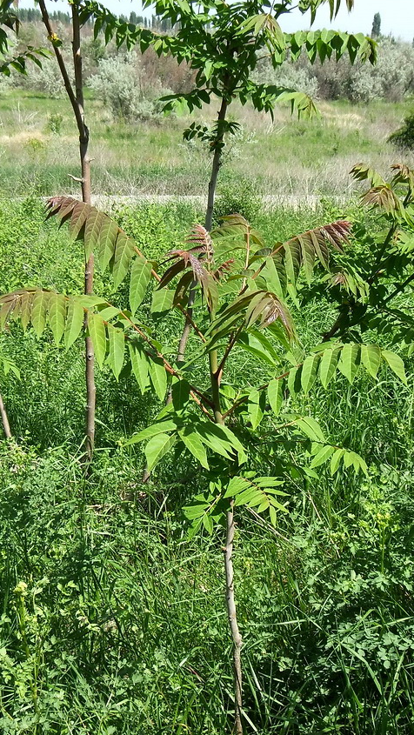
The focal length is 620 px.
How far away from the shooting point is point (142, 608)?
2.34 meters

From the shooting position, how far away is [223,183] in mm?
12485

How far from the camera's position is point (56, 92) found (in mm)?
34446

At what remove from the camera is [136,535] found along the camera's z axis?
103 inches

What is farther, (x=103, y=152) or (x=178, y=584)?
(x=103, y=152)

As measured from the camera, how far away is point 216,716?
1992 mm

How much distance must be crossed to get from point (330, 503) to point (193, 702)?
3.87 feet

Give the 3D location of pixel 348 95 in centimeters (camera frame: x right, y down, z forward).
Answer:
(806, -1550, 3563)

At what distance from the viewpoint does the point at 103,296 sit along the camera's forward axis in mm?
5009

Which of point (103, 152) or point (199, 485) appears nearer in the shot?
point (199, 485)

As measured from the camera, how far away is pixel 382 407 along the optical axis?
12.1ft

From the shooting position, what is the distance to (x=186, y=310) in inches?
81.8

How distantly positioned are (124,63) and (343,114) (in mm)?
11199

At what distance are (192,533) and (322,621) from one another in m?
0.66

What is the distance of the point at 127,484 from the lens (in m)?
3.24

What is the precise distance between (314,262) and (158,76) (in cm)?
3453

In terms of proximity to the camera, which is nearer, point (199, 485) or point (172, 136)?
point (199, 485)

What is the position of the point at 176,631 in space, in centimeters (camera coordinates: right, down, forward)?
(-11, 97, 222)

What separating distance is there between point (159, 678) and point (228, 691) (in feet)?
0.77

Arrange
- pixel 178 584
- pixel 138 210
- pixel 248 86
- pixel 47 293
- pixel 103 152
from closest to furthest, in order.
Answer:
pixel 47 293, pixel 178 584, pixel 248 86, pixel 138 210, pixel 103 152

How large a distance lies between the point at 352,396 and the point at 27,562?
219 centimetres

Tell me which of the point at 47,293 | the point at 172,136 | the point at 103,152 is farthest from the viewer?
the point at 172,136

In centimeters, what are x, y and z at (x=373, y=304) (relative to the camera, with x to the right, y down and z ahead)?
(78, -29, 288)
